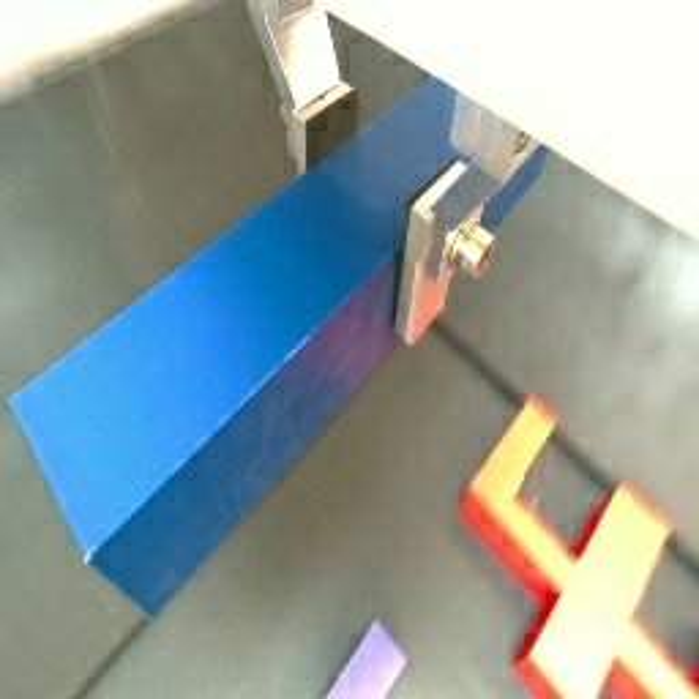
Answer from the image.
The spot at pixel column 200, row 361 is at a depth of 110 millimetres.
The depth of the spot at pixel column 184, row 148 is 246 millimetres.
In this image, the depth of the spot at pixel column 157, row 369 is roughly 108 millimetres.
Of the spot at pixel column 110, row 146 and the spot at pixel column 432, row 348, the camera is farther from the spot at pixel column 432, row 348.
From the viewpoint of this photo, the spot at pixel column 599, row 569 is 234 millimetres away.
